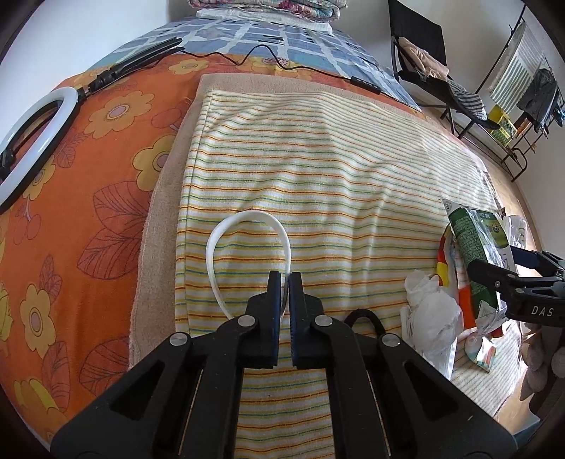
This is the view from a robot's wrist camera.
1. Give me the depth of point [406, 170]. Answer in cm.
The distance from the camera to point [406, 170] comes out to 21.7cm.
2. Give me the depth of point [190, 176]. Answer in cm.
The distance from the camera to point [190, 176] comes out to 15.2cm.
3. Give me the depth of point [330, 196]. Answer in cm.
The distance from the camera to point [330, 196] comes out to 16.9cm.
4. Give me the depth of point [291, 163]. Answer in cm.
The distance from the camera to point [291, 163] comes out to 17.7cm.
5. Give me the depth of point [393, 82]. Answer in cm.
The distance from the camera to point [393, 82] comes out to 52.1cm.
